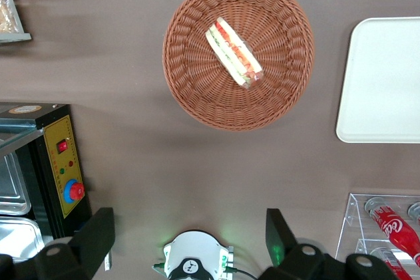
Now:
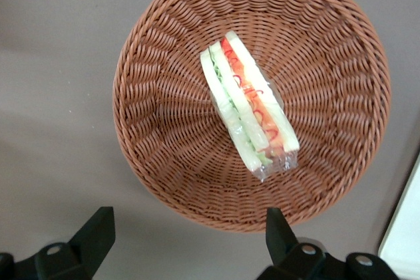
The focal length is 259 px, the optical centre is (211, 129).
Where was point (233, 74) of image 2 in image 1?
[225, 41]
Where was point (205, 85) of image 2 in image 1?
[211, 50]
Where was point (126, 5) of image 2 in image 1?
[157, 14]
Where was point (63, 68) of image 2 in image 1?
[128, 59]
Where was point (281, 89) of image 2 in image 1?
[255, 43]
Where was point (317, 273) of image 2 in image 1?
on the gripper
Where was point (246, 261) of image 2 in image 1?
[257, 154]
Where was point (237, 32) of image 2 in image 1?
[223, 16]
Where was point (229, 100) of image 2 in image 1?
[225, 55]
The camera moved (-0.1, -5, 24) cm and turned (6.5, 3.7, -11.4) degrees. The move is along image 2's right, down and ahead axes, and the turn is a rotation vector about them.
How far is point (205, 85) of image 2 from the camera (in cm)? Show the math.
Same point in image 1: (211, 50)
Lens distortion: small
Corrected for the turn = (211, 50) rotated by (-6.5, -3.7, 11.4) degrees = (207, 81)
Parallax in y = 81 - 85 = -4 px, too small to triangulate
Depth ≈ 31.1 cm
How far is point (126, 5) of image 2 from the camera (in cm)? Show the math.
Same point in image 1: (157, 14)
Lens distortion: small
Corrected for the turn = (157, 14) rotated by (-6.5, -3.7, 11.4) degrees = (163, 37)
Parallax in x = 163 - 126 = 37 px
Pixels from centre = 163 - 211 = -48 px
Depth = (focal length * move right - pixels from centre * move ahead) / parallax = (259 * (-0.1) - (-48) * 24) / 37 = (-25.9 - (-1152)) / 37 = 1126.1 / 37 = 30.4 cm
